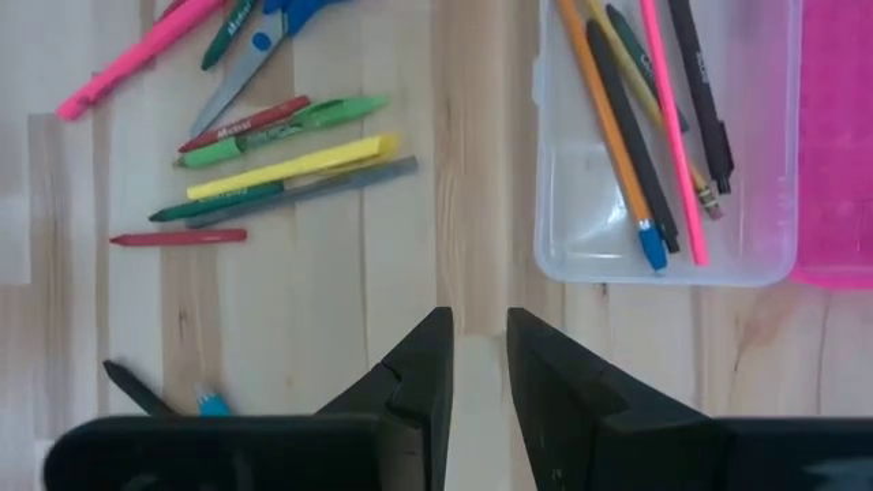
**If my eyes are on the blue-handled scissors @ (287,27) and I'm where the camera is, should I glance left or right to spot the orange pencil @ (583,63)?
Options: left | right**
right

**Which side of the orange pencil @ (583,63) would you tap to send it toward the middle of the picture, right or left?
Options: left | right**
right

